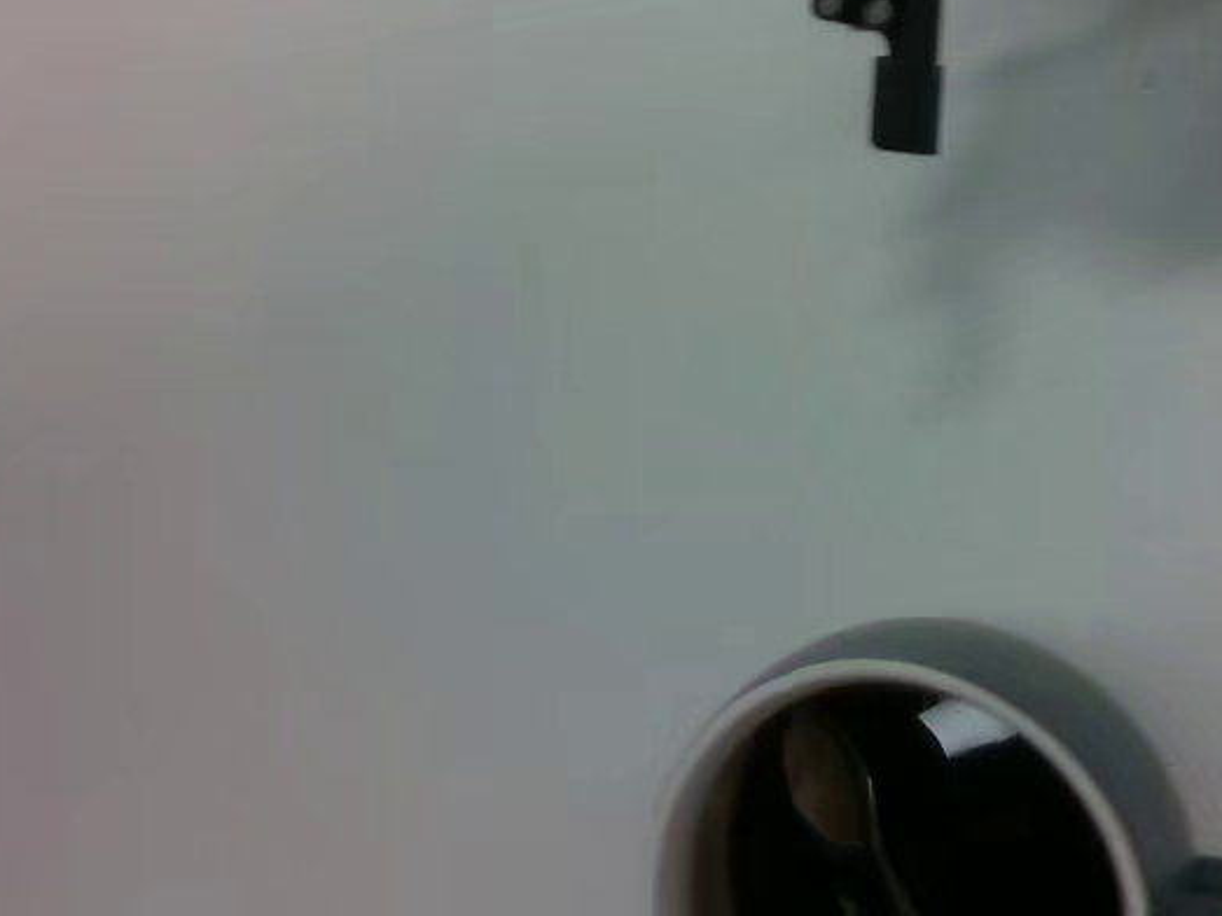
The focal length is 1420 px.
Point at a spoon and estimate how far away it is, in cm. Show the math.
Position in the image: (832, 788)
Edge pixels: (813, 827), (875, 806)
Size in pixels = sqrt((875 - 813)**2 + (827 - 806)**2) = 65 px
Physical size ~ 1.2 cm
Depth = focal length * physical size / size in pixels = 1420 * 1.2 / 65 = 26.2 cm
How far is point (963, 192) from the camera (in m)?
0.293
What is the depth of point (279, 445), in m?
0.344
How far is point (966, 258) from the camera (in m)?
0.291
